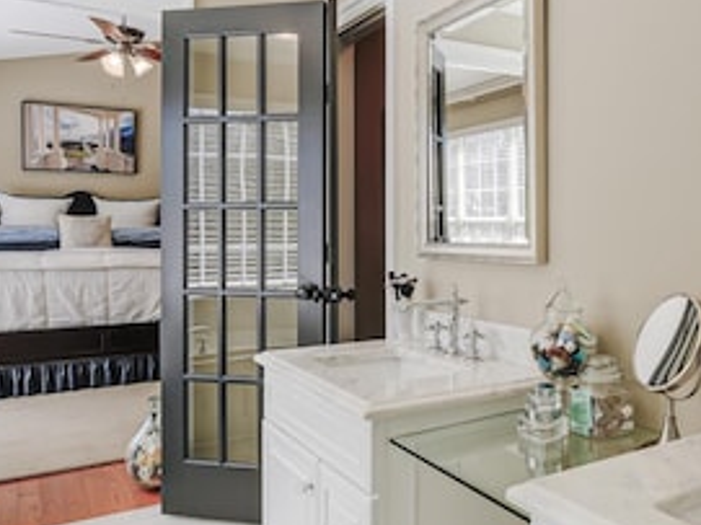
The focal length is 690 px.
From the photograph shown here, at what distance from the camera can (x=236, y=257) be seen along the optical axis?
308 cm

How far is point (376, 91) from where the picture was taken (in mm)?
3687

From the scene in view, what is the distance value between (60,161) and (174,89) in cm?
497

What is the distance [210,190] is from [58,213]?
15.4ft

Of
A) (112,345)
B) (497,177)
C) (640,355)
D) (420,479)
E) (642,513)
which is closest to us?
(642,513)

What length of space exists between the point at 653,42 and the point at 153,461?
2924 mm

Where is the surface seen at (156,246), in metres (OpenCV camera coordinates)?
(-1.69, -0.15, 6.79)

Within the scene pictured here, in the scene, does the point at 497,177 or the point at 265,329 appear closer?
the point at 497,177

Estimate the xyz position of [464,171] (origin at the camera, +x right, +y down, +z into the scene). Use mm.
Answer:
(391, -304, 2261)

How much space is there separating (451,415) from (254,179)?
1703 millimetres

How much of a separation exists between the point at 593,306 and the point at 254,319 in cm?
170

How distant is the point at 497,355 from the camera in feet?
6.80

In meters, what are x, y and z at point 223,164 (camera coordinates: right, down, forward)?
(-0.51, -0.42, 3.09)

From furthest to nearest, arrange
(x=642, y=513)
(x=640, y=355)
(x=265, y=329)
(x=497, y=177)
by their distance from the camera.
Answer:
(x=265, y=329)
(x=497, y=177)
(x=640, y=355)
(x=642, y=513)

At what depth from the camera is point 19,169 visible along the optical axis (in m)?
7.50

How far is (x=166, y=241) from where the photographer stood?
124 inches

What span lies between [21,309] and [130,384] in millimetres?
919

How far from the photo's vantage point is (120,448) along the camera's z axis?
13.7 ft

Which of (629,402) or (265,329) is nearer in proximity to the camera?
(629,402)

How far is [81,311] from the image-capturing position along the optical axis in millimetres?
5675

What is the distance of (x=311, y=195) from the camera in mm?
2890

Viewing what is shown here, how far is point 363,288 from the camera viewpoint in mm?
3868

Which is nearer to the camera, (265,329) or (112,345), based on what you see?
(265,329)
